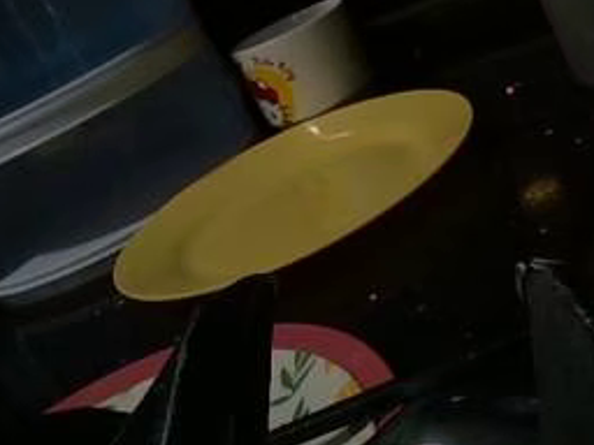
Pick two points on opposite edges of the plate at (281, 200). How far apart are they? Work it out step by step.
True size ≈ 21.2 cm
Endpoints: (116, 283), (470, 106)
Size in the image = √((470 − 116)² + (283 − 106)²) = 396 px
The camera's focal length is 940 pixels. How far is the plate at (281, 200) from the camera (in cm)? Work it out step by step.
Distance = focal length × true size / size in the image = 940 × 21.2 / 396 = 50.3 cm
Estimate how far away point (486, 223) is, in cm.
40.4
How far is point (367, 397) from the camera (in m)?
0.279
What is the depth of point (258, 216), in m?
0.549
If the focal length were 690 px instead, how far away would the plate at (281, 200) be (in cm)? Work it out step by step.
Distance = focal length × true size / size in the image = 690 × 21.2 / 396 = 36.9 cm
